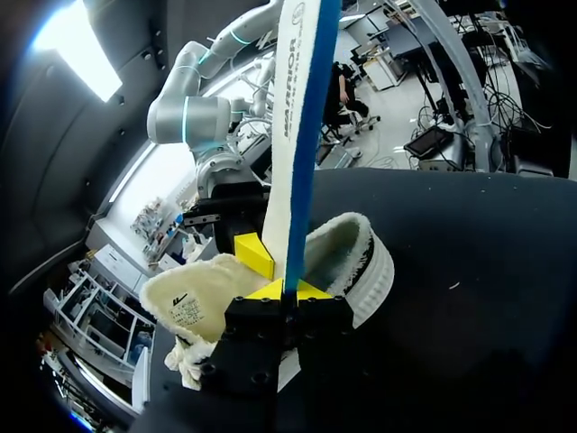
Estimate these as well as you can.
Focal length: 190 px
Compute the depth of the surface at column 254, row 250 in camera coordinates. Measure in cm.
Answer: The camera sees the surface at column 254, row 250 at a depth of 14.3 cm.
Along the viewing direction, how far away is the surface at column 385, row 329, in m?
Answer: Seen from the camera, the surface at column 385, row 329 lies at a depth of 0.105 m.
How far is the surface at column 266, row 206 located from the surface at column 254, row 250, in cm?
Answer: The surface at column 266, row 206 and the surface at column 254, row 250 sit about 8.2 cm from each other.
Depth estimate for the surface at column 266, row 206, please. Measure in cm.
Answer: Along the camera's viewing axis, the surface at column 266, row 206 is 21.6 cm out.
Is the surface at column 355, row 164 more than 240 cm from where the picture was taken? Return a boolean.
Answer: False
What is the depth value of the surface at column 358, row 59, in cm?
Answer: The distance from the camera to the surface at column 358, row 59 is 432.4 cm.
